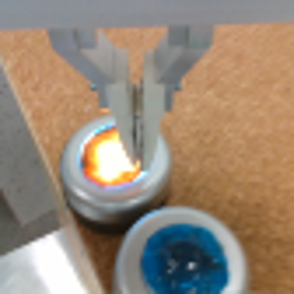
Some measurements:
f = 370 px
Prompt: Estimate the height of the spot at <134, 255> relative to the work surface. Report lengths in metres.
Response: 0.04 m

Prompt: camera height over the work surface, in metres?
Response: 0.23 m

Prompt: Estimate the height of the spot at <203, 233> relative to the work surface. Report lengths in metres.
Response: 0.05 m

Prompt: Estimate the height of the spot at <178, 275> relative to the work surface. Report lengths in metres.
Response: 0.05 m

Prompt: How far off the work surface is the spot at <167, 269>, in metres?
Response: 0.05 m

